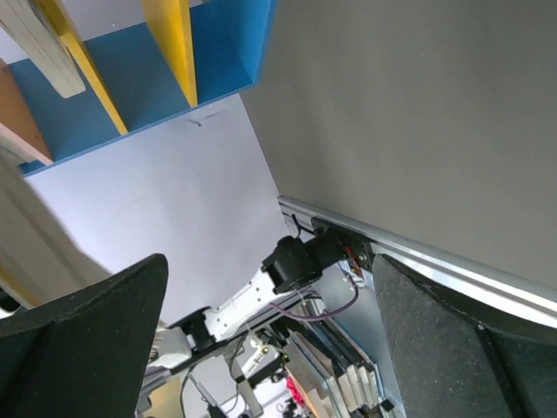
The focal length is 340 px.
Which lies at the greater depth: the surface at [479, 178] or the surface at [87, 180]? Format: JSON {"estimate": "surface at [87, 180]"}
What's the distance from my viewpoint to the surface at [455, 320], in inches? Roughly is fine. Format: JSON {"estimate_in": 3}
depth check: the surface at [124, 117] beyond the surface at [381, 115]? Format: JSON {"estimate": true}
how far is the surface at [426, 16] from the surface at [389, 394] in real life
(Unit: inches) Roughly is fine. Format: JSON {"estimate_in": 32}
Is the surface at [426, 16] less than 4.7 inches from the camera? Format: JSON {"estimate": false}
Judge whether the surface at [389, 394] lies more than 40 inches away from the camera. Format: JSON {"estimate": false}
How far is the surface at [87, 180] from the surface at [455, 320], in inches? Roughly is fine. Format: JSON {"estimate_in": 32}
